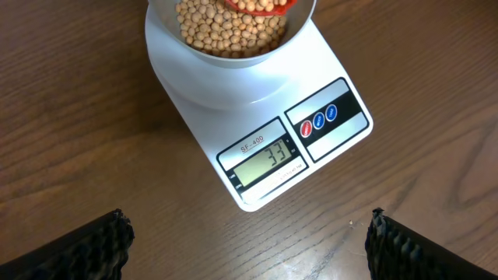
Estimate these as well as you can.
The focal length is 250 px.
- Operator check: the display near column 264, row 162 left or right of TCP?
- It's right for the display near column 264, row 162.
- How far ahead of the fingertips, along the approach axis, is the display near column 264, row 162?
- Something like 0.123 meters.
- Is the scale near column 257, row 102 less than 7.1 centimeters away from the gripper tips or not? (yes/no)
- no
